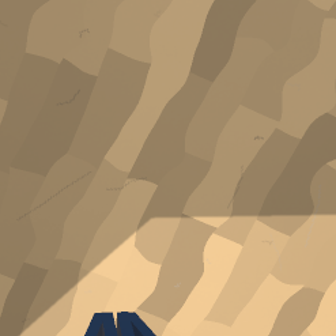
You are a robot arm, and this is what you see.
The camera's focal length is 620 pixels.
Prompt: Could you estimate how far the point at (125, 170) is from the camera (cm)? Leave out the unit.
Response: 14.5

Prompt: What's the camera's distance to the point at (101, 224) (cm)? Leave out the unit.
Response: 14.8

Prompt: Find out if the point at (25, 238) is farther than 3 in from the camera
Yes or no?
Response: yes

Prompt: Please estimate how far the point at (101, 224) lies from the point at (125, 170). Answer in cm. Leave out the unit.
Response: 1.5

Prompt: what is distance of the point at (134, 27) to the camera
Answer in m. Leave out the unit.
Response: 0.136

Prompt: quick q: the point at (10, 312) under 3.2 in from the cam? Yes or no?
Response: no

